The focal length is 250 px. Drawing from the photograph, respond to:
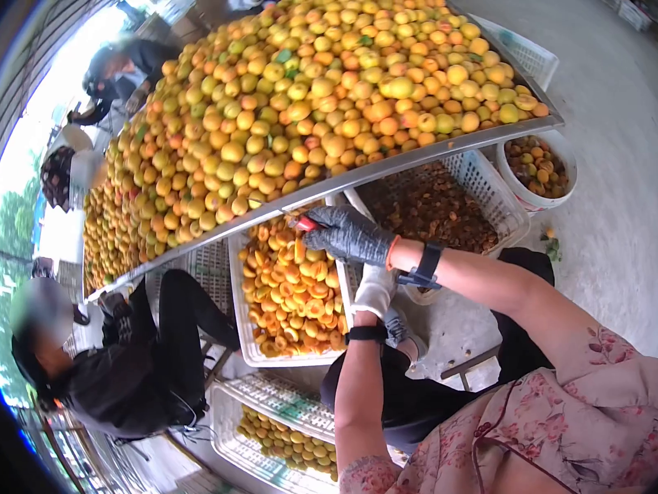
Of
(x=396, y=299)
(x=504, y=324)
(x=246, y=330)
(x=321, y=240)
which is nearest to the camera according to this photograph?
(x=321, y=240)

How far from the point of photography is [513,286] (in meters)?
0.245

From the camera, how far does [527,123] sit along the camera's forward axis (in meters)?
0.320

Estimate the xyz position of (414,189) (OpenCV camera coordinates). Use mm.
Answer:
(287, -193, 804)

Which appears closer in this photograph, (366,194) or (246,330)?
(246,330)

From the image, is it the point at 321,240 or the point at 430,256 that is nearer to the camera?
the point at 430,256

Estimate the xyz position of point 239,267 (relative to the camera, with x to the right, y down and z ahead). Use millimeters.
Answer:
(-271, 63, 733)

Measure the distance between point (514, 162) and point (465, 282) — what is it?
1.725 feet

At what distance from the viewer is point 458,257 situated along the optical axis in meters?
0.277

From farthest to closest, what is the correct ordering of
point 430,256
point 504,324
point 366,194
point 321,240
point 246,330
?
1. point 366,194
2. point 246,330
3. point 504,324
4. point 321,240
5. point 430,256

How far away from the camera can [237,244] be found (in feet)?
2.456

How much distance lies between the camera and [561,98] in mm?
580

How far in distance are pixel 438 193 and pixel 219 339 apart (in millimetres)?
916

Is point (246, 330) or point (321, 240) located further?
point (246, 330)

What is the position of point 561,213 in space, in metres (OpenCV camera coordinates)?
(0.796, -0.107, 0.591)

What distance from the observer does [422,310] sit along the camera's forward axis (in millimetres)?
741

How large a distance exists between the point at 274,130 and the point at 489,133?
0.436 meters

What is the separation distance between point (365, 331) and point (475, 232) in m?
0.532

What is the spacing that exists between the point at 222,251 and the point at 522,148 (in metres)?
1.113

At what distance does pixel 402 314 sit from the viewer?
29.41 inches

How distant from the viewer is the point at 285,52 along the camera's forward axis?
43.4cm

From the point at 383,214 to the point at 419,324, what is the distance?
38.4 centimetres

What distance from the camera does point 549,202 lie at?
1.485 feet
